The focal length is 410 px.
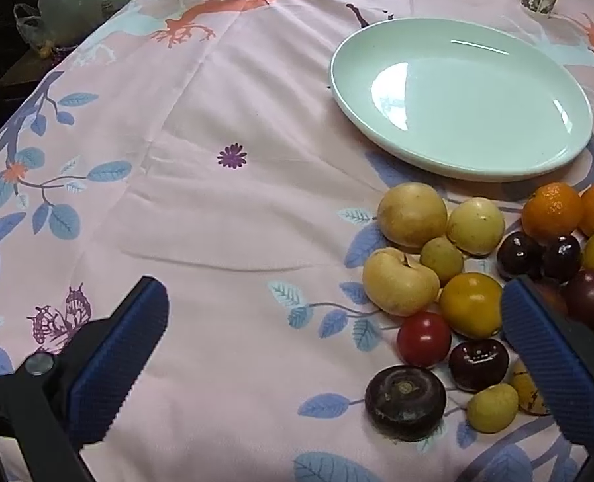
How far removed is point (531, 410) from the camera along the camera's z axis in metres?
0.180

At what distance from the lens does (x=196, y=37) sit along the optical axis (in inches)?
18.12

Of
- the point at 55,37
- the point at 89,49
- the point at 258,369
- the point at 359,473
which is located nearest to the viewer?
the point at 359,473

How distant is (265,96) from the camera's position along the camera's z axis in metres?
0.373

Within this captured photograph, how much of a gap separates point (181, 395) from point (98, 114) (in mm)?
300

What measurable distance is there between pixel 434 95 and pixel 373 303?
22.4 cm

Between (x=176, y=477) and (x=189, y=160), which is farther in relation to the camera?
(x=189, y=160)

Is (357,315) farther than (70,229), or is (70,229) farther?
(70,229)

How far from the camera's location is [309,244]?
0.271m

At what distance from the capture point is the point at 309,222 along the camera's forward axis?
0.927 feet

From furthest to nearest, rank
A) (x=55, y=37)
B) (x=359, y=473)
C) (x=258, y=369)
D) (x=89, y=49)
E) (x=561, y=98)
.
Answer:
(x=55, y=37) → (x=89, y=49) → (x=561, y=98) → (x=258, y=369) → (x=359, y=473)

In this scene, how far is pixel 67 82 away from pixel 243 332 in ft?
1.216

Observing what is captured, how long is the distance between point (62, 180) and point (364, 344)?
11.18 inches

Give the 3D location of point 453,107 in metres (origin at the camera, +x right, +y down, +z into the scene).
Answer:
(0.146, -0.121, 0.342)

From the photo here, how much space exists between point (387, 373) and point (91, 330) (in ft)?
0.518

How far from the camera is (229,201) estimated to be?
0.981 ft

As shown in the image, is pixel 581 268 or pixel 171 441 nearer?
pixel 171 441

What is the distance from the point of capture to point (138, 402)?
206mm

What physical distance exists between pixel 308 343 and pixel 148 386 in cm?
9.6

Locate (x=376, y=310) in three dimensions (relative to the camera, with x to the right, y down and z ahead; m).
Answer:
(0.047, 0.043, 0.241)

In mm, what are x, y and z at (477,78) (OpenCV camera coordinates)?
(189, -165, 369)

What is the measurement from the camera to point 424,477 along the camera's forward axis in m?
0.168

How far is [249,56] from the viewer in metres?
0.421
